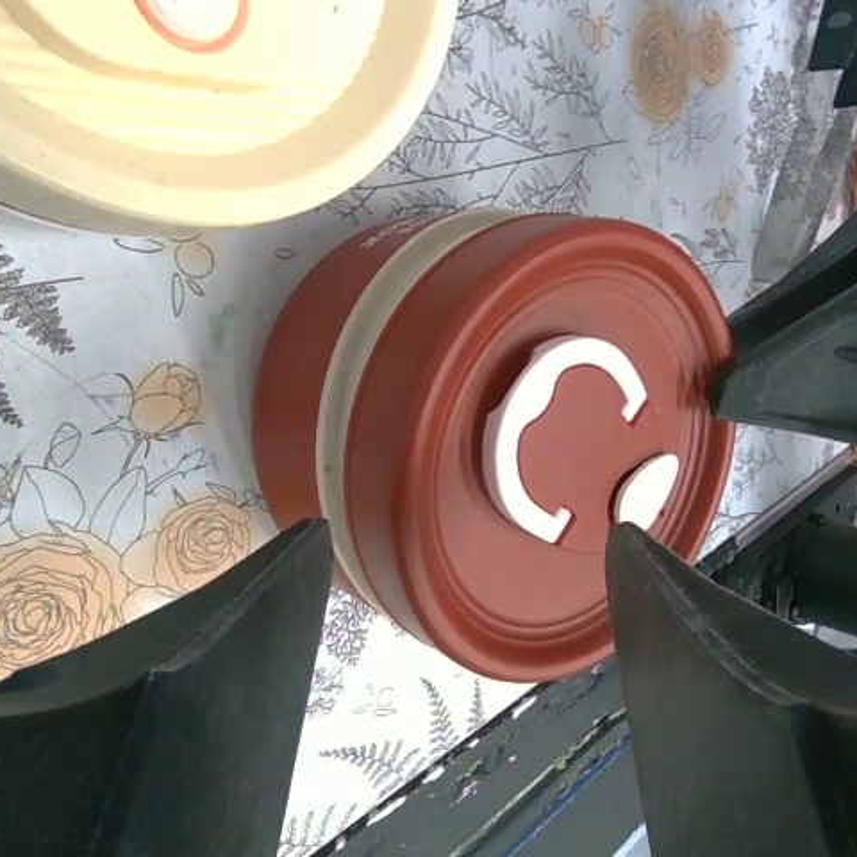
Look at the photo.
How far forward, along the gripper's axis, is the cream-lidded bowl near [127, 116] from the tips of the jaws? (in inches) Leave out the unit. 1.1
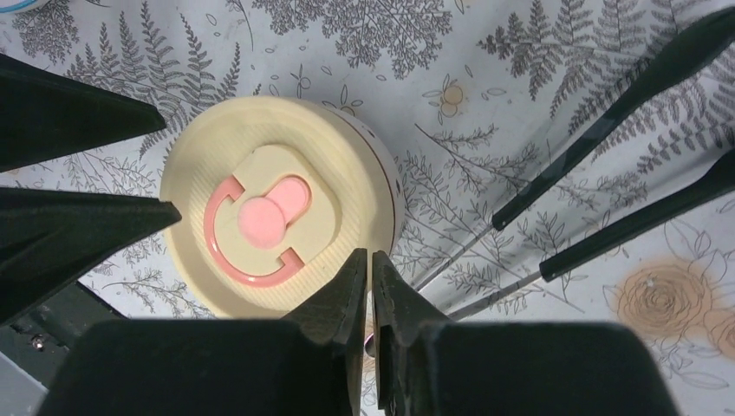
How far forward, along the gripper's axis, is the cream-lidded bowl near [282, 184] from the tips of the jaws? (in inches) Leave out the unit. 1.3
